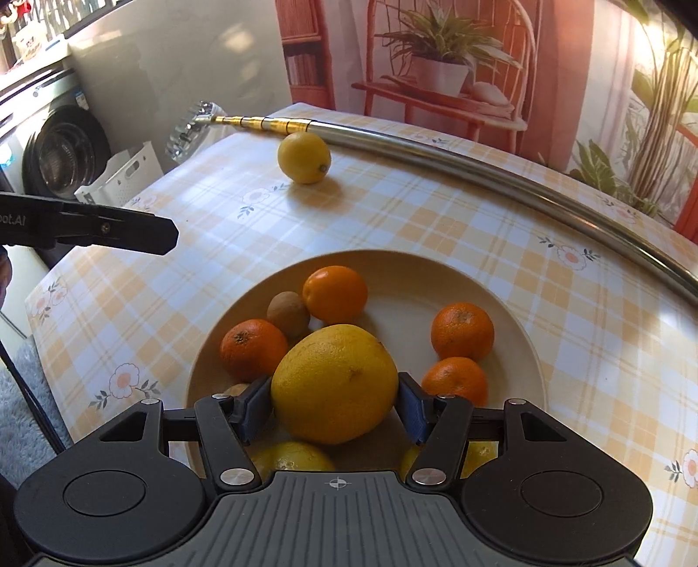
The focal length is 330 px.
Were the white slotted basket near column 117, row 174 exchanged with an item placed at the very middle of the picture, in which direction, right or left, would the item be carried?
Left
Hooking the shallow cream bowl near column 515, row 325 and towing it leftward across the picture would take it which way, away from the centre or toward the centre?
Toward the centre
At a constant speed, which of the single lemon or the brown kiwi would the camera reach sooner if heading straight for it?
The brown kiwi
Where, left or right, would the white slotted basket near column 117, row 174 be in a left-right mirrored copy of the picture?
Right
